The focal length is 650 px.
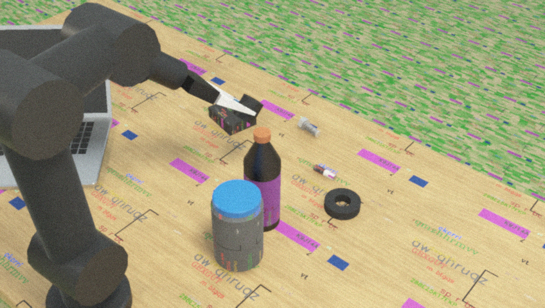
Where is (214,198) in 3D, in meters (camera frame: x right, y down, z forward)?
(-0.096, 0.073, 1.062)

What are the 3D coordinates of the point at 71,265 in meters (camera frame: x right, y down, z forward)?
(-0.291, 0.163, 0.937)

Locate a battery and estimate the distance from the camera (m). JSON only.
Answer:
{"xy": [324, 172], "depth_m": 1.320}

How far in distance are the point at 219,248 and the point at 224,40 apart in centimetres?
194.6

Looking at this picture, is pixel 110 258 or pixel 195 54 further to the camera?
pixel 195 54

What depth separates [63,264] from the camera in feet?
3.098

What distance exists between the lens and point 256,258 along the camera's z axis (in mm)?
1127

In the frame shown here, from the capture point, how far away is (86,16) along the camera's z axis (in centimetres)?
98.7

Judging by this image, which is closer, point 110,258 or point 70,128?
point 70,128

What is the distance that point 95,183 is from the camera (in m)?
1.294

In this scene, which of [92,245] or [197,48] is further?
[197,48]

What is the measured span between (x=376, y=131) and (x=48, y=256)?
30.47 inches

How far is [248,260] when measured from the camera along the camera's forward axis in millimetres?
1115

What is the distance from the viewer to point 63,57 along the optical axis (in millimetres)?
846

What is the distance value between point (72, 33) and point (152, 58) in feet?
0.415

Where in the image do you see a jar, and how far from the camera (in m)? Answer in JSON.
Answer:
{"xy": [237, 225], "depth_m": 1.052}

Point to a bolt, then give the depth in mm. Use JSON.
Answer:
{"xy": [307, 126], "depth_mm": 1429}

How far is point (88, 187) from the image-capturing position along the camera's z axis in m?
1.294

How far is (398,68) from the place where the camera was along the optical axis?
2.758 m

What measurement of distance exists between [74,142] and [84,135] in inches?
1.11
